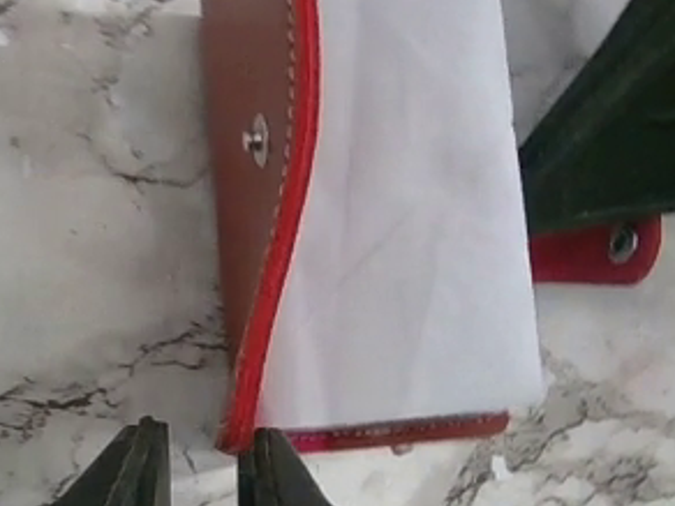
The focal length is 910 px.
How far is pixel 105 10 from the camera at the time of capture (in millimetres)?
200

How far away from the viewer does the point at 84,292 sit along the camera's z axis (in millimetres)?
182

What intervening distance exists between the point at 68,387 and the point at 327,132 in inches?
2.94

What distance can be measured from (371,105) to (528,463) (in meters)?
0.12

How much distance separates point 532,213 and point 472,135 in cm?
3.9

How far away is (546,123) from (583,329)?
0.278ft

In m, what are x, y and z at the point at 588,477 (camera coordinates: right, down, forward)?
(0.073, 0.066, 0.269)

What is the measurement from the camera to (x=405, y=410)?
7.22 inches

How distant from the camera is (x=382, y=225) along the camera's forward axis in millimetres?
189

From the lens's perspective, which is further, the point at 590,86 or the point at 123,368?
the point at 590,86

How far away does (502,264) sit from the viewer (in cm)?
18.8

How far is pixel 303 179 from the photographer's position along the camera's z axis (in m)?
0.15

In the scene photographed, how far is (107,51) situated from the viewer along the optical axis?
0.20 m

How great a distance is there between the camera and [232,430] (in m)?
0.18

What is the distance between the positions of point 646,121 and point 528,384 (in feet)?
0.23

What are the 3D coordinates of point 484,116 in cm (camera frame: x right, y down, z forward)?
(2.9, -2.7, 19.0)

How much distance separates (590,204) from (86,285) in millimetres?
118

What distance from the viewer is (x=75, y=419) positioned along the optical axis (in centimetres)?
17.4

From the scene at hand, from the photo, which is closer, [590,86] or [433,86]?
[433,86]

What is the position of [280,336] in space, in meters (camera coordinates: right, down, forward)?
(-0.012, 0.017, 0.185)

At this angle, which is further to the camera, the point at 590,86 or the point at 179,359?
the point at 590,86
